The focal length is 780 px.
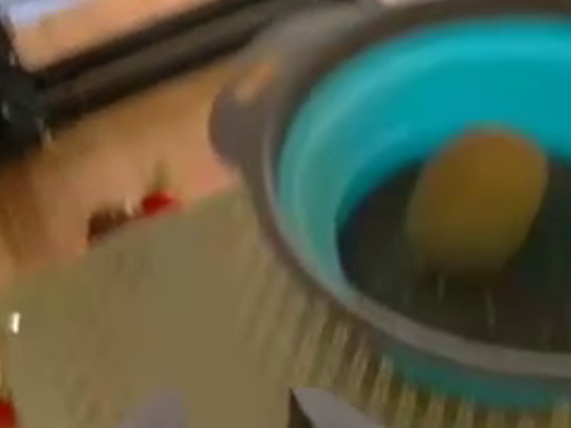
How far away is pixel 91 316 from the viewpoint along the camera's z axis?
350mm

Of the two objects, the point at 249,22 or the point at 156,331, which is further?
the point at 249,22

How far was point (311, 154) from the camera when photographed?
0.334 meters

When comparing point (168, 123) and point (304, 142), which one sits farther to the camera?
point (168, 123)

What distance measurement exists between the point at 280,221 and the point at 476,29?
14.0cm

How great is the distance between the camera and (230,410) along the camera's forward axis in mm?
312

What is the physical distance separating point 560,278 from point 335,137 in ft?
0.355

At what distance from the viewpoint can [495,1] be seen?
1.154 feet

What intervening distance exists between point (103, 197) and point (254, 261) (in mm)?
288

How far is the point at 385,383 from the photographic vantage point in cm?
31.6

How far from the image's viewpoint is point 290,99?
0.327 meters

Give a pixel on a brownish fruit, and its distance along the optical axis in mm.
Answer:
[476, 199], 324 mm

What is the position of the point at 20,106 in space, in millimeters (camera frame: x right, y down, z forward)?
(-228, -93, 650)

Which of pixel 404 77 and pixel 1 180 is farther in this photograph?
pixel 1 180

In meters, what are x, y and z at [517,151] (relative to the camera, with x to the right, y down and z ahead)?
(0.091, -0.024, 0.331)

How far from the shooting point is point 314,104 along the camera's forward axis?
34.3 cm

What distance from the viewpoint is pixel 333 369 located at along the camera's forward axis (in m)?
0.323

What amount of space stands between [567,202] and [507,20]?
0.270 feet
